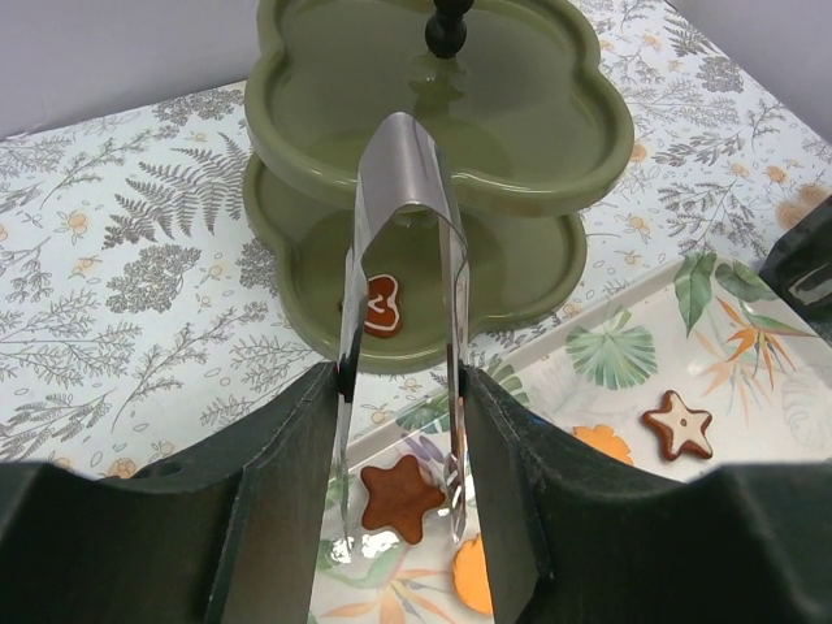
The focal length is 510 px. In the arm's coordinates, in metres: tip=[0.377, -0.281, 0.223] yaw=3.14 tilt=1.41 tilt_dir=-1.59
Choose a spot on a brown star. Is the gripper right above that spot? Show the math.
Brown star: at (403, 497)
Spot straight below the gripper: (373, 496)
Gap right in the image ≈ 0.018 m
Gap up in the image ≈ 0.000 m
Image right, in the arm's axes = (cos(yaw), sin(yaw)) = (cos(3.14), sin(3.14)) = (-1.000, 0.002)
Image up, in the arm's axes = (-sin(yaw), cos(yaw)) = (-0.002, -1.000)
Move = gap right × image right + gap up × image up = 0.018 × (-1.000, 0.002) + 0.000 × (-0.002, -1.000) = (-0.018, 0.000) m
Target = tip + move = (0.377, -0.281) + (-0.018, 0.000) = (0.359, -0.281) m
Distance to move = √((-0.018)² + 0.000²) = 0.018 m
Lined up (within 0.02 m)? 0.018 < 0.02, so yes
